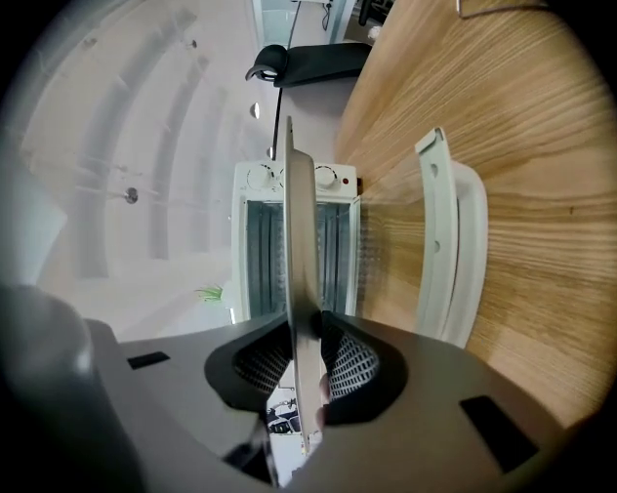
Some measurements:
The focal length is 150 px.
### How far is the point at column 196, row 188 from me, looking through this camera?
around 125.9 inches

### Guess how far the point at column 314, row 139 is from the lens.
around 20.5 inches

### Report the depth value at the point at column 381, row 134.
around 8.2 inches

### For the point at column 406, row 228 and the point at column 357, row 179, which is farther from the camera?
the point at column 357, row 179

